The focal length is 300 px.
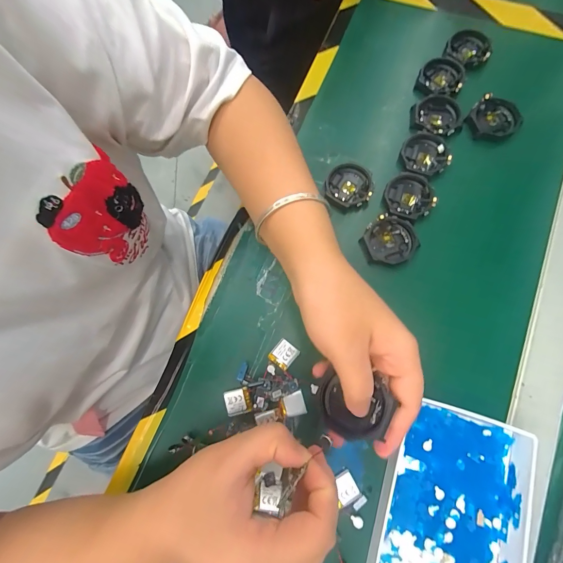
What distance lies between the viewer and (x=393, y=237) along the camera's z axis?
1.020 feet

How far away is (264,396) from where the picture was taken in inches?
10.74

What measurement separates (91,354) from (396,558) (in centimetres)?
30.3

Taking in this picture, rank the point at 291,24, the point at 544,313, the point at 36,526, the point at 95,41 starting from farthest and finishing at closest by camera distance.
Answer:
the point at 291,24 → the point at 544,313 → the point at 36,526 → the point at 95,41

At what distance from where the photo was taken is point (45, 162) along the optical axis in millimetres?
187

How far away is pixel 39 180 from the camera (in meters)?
0.188

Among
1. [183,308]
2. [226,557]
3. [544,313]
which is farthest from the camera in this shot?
[183,308]

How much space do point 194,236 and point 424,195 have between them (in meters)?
0.332

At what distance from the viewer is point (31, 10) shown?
0.155 meters

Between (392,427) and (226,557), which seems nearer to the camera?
(226,557)

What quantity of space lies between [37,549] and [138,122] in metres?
0.308

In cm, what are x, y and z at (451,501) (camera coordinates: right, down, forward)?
(13.8, 17.9, 24.8)

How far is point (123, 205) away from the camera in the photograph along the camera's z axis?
0.237m

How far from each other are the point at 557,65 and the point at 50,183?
1.801 ft

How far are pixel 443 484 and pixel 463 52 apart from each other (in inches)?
18.16

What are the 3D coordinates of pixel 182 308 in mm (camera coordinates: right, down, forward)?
(-131, 36, 403)

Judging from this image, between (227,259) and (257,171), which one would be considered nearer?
(257,171)

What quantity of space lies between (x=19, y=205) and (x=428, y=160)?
35.8 centimetres

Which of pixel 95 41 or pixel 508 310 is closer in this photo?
pixel 95 41

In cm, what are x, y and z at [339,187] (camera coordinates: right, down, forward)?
(6.2, -10.1, 32.8)

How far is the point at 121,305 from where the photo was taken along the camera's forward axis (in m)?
0.299

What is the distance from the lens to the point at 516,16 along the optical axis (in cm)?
37.5

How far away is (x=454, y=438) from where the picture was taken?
260mm
